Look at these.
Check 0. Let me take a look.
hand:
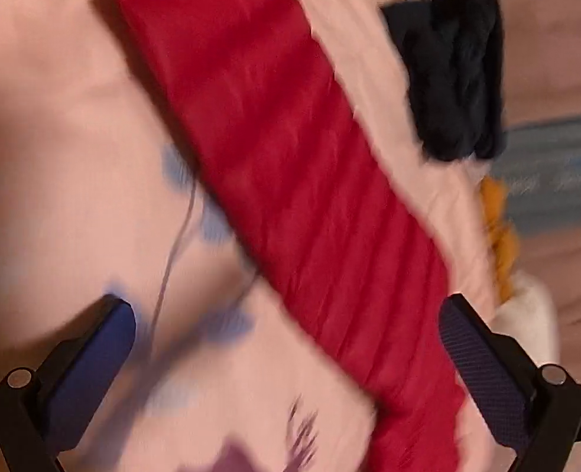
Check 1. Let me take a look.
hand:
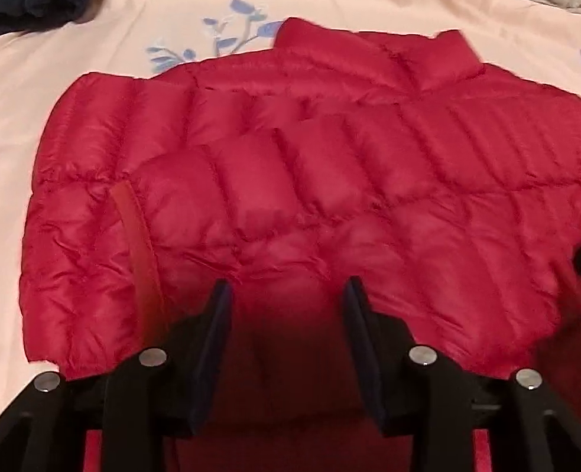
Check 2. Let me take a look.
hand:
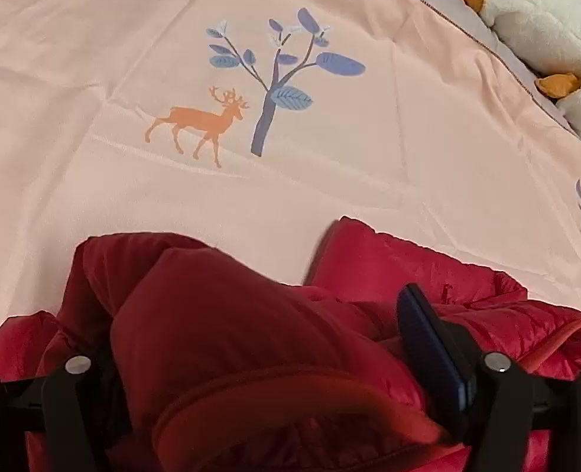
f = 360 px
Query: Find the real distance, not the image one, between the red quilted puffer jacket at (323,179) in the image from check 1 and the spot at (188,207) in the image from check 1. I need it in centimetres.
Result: 5.9 cm.
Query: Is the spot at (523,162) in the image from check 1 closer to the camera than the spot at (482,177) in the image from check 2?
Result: Yes.
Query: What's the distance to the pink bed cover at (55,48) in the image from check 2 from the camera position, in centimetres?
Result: 21.3 cm.
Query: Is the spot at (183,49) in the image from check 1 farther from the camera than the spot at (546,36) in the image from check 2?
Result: No.
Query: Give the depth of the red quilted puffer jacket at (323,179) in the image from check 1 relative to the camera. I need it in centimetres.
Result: 15.9 cm.
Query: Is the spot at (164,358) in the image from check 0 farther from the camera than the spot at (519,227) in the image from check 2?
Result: No.
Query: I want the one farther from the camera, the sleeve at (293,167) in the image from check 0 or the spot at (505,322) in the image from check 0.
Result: The spot at (505,322) in the image from check 0.
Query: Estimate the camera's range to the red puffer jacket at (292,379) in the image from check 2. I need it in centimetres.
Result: 7.0 cm.
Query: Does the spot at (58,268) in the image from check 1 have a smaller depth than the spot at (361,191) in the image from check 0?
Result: Yes.
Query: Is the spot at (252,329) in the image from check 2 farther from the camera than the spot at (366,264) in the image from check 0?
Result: No.
